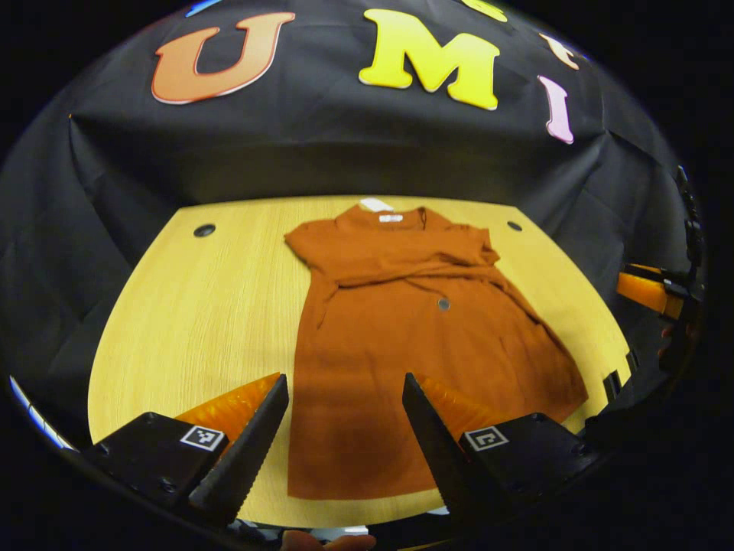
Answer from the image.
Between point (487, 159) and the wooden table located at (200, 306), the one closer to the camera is the wooden table located at (200, 306).
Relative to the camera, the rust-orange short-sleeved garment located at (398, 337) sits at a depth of 30 cm.
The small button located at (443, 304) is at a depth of 35 cm.
